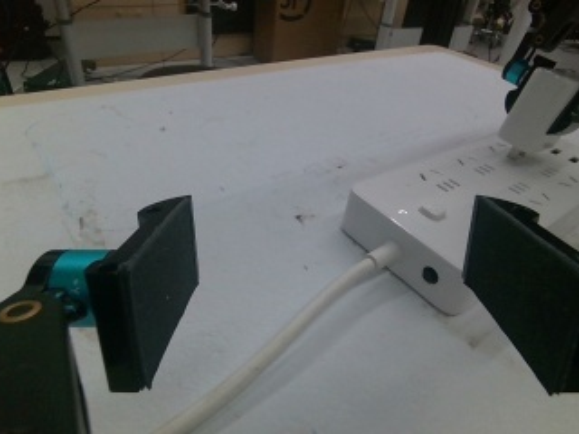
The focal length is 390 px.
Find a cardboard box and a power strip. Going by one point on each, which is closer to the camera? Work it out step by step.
Cardboard box: at (297, 24), depth ≈ 250.1 cm
Power strip: at (409, 205), depth ≈ 21.9 cm
Compare the depths: 21.9 < 250.1
Answer: power strip
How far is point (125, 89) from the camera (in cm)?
38.6
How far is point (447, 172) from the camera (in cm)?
25.4
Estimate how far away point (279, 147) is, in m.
0.320
